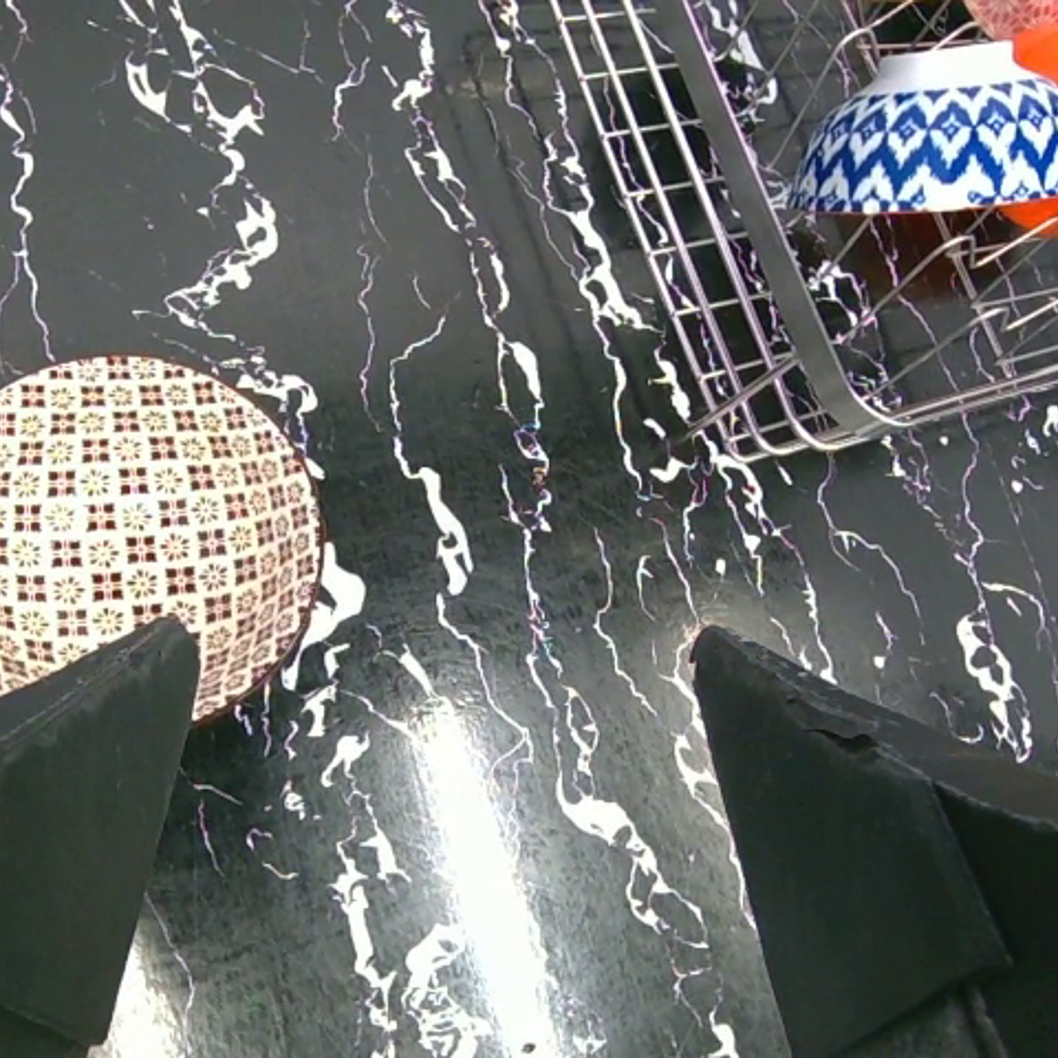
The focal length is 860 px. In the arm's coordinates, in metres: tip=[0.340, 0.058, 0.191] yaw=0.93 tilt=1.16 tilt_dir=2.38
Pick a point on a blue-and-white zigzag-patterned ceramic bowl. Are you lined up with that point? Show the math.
Blue-and-white zigzag-patterned ceramic bowl: pixel (953, 131)
Spot straight below the gripper: (320, 716)
Gap right in the picture ≈ 0.212 m
Gap up in the picture ≈ 0.216 m
Picture right, in the arm's axes = (cos(yaw), sin(yaw)) = (cos(0.93), sin(0.93)) = (0.598, 0.802)
Picture up, in the arm's axes = (-sin(yaw), cos(yaw)) = (-0.802, 0.598)
Move = gap right · picture right + gap up · picture up = 0.212 · (0.598, 0.802) + 0.216 · (-0.802, 0.598) = (-0.046, 0.299) m
Target = tip + move = (0.340, 0.058) + (-0.046, 0.299) = (0.294, 0.357) m
Distance to move = √((-0.046)² + 0.299²) = 0.303 m
Lined up (within 0.02 m)? 0.303 ≥ 0.02, so no
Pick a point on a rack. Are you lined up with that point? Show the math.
Rack: pixel (884, 318)
Spot straight below the gripper: (320, 716)
Gap right in the picture ≈ 0.278 m
Gap up in the picture ≈ 0.210 m
Picture right, in the arm's axes = (cos(yaw), sin(yaw)) = (cos(0.93), sin(0.93)) = (0.598, 0.802)
Picture up, in the arm's axes = (-sin(yaw), cos(yaw)) = (-0.802, 0.598)
Move = gap right · picture right + gap up · picture up = 0.278 · (0.598, 0.802) + 0.210 · (-0.802, 0.598) = (-0.002, 0.349) m
Target = tip + move = (0.340, 0.058) + (-0.002, 0.349) = (0.338, 0.407) m
Distance to move = √((-0.002)² + 0.349²) = 0.349 m
Lined up (within 0.02 m)? 0.349 ≥ 0.02, so no
